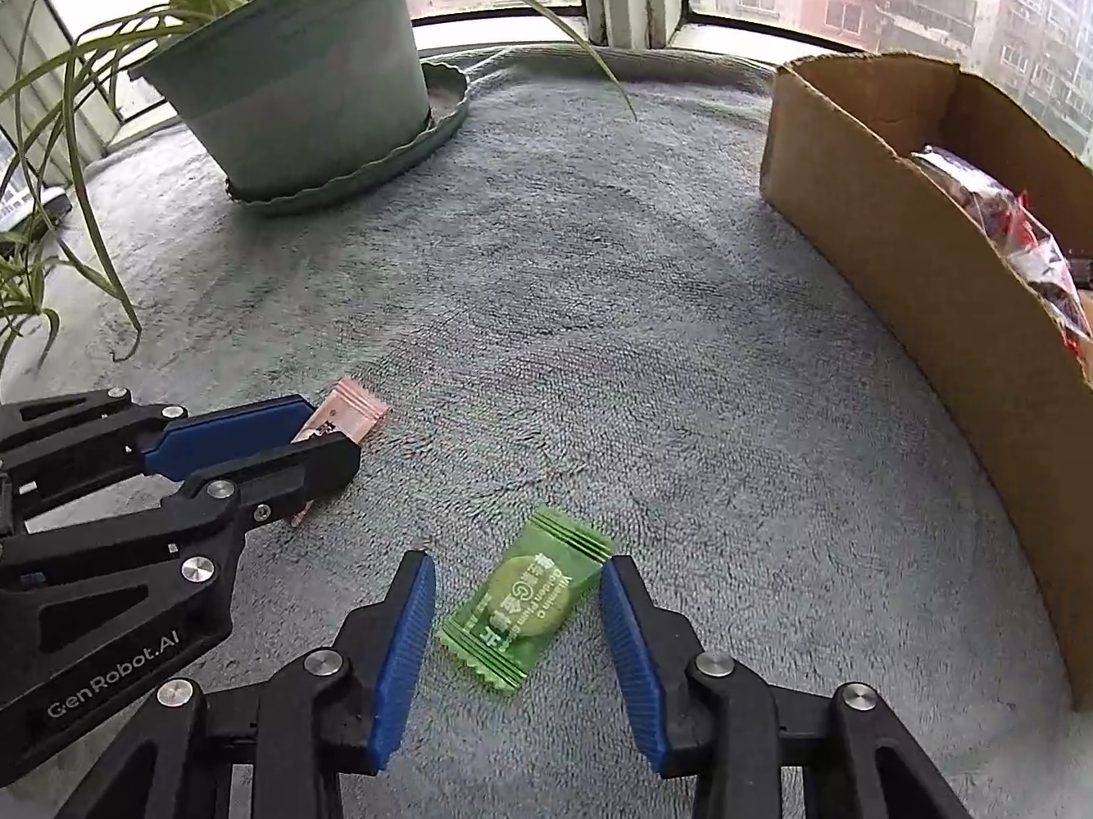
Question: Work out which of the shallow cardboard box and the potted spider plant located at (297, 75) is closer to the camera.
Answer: The shallow cardboard box

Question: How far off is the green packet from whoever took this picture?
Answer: 12.4 centimetres

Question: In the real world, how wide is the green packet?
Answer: 2.2 centimetres

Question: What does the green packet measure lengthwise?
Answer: 4.6 centimetres

